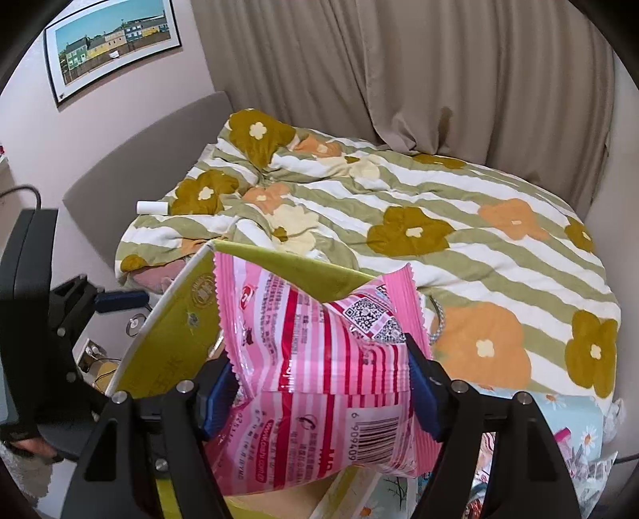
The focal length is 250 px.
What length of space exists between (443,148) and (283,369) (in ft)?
4.078

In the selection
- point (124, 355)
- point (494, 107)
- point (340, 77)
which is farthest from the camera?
point (340, 77)

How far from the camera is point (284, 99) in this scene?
3.627 feet

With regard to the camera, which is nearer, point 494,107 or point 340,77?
point 494,107

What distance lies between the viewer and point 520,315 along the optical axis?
0.458m

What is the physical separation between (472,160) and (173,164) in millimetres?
1461

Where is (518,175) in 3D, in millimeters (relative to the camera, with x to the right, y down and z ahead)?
(1000, -492, 850)

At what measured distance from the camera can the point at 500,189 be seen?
0.699 meters

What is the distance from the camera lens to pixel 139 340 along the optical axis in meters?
0.204

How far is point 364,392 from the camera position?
7.2 centimetres

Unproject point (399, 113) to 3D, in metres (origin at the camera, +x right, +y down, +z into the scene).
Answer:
(0.376, -0.748, 0.927)

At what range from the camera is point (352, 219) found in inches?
29.46

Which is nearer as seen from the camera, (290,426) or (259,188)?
(290,426)

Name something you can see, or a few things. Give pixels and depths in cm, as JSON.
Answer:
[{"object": "beige curtain", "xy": [399, 80], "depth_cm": 78.0}, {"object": "pink striped snack packet", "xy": [319, 359], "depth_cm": 7.5}, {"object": "flowered green-and-white quilt", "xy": [439, 223], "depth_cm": 67.0}]

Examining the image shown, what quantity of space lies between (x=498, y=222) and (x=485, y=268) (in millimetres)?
234

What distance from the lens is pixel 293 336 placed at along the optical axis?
0.261ft

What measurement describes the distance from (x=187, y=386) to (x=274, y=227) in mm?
716

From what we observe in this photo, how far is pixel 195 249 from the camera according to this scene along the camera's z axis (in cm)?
69.3
